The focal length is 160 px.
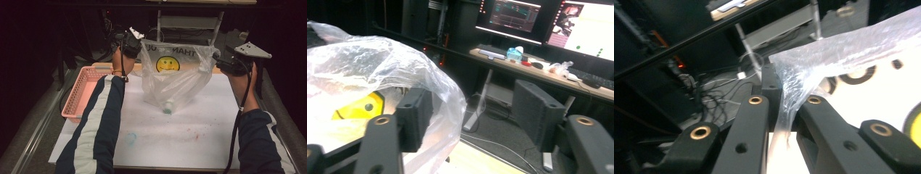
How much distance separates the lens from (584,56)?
1.162m

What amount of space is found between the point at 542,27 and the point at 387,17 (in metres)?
1.275

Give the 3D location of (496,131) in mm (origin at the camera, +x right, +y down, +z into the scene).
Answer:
(351, 435, 1530)

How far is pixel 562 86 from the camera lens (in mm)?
873

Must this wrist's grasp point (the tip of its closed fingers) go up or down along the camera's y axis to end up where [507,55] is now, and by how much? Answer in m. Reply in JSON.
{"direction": "up", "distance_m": 0.237}

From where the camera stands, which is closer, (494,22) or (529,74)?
(529,74)

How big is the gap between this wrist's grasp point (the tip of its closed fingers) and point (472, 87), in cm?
167.3

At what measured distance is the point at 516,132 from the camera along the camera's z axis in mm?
1580

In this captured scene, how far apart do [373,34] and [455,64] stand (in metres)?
0.927

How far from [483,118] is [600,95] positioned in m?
1.016

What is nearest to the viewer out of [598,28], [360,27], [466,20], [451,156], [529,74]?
[451,156]

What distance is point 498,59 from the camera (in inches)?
43.46

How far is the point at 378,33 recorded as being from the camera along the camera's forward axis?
128.5 centimetres

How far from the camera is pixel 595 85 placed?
37.87 inches

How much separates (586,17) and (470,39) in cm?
104.4

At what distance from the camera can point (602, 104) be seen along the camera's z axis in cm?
81.8

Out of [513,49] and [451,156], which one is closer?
[451,156]

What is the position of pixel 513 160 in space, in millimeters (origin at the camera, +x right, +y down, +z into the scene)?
(427, 598, 1270)

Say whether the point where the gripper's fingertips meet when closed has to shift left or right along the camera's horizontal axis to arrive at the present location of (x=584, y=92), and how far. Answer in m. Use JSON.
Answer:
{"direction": "right", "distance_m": 0.663}

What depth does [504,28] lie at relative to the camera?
137.5cm

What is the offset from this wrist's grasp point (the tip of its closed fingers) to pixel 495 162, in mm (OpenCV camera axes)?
(85, 199, 313)

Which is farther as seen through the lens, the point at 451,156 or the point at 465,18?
the point at 465,18

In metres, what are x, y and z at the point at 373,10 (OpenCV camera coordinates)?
(-0.709, -0.622, 1.273)

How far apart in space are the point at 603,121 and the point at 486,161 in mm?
1770

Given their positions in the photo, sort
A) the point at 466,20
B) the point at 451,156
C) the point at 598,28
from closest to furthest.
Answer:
the point at 451,156 → the point at 598,28 → the point at 466,20

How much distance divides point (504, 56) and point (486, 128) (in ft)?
2.398

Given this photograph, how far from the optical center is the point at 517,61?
3.742 feet
